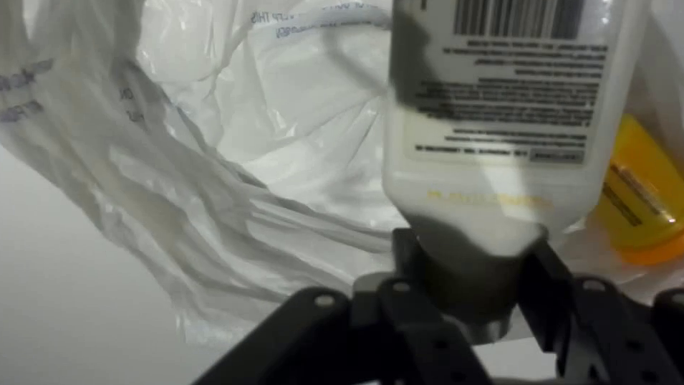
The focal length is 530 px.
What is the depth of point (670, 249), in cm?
23.3
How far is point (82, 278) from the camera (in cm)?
39.0
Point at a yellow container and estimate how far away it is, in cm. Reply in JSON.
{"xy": [645, 191], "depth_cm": 22.4}
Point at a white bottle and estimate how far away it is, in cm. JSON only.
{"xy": [484, 178], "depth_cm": 12.9}
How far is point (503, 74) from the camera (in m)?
0.117
